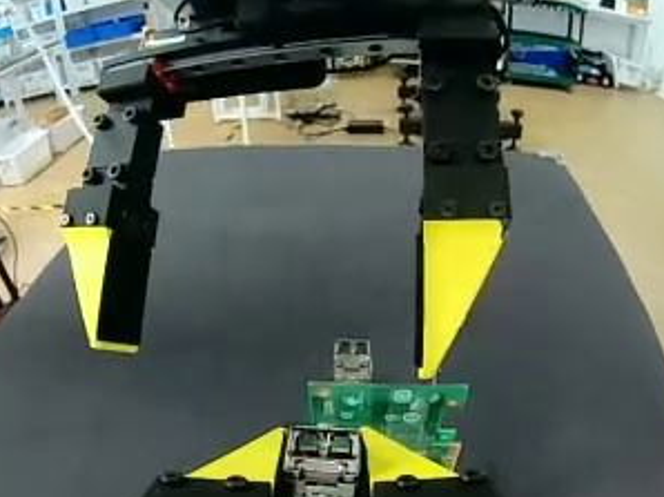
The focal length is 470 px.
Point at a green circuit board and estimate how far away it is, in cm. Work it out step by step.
Pixel: (402, 411)
Opposite edges: (310, 423), (446, 425)
Apparent size = √((446 - 310)² + (425 - 423)²) = 136 px
Actual size ≈ 6.1 cm
Depth = focal length × actual size / apparent size = 470 × 6.1 / 136 = 21.1 cm
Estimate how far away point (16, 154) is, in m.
2.375
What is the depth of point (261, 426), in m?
0.331
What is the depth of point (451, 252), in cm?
10.5
